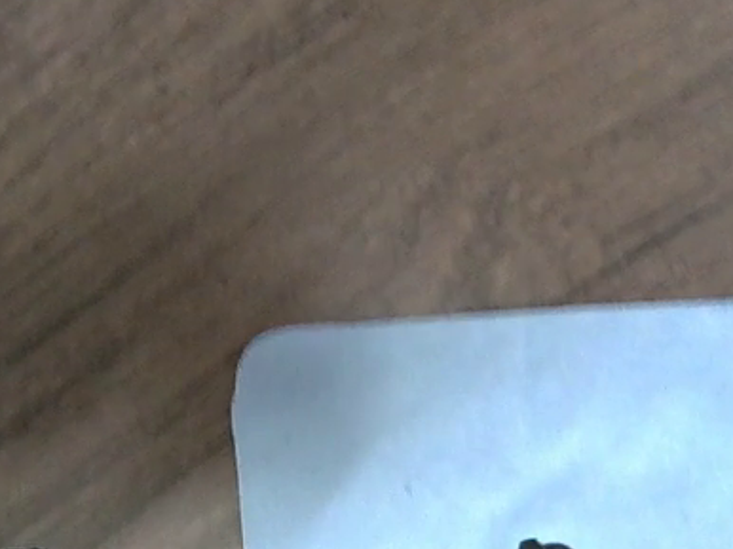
- Is the surface at <720, 340> or is the surface at <27, 367> the farther one from the camera? Answer in a sentence.
- The surface at <720, 340> is farther.
- What's the distance to the surface at <471, 416> from the camera position? A rough figure will do. Tell me briefly.
- Approximately 136 mm.
- The surface at <570, 489> — depth? A rough figure will do. Tell me briefly.
- Estimated at 140 mm.
- Depth of the surface at <561, 71> from the viewer? A rough figure will do. Answer in a sentence.
- I'd estimate 137 mm.
- In this picture, how far from the camera is the surface at <481, 274>? A rough figure will do. Answer in a sentence.
- The surface at <481, 274> sits about 136 mm away.
- For the log: distance between the surface at <570, 489> and the surface at <720, 340>? A rough figure will do. Tell me briefly.
- Around 39 mm.
- How far into the scene is the surface at <291, 532>, counting from the camera? A rough figure will do. Tell me briefly.
- Roughly 131 mm.
- Between the surface at <481, 274> and the surface at <27, 367>, how far is it? A rough figure will do. Tell me briefly.
- Around 81 mm.
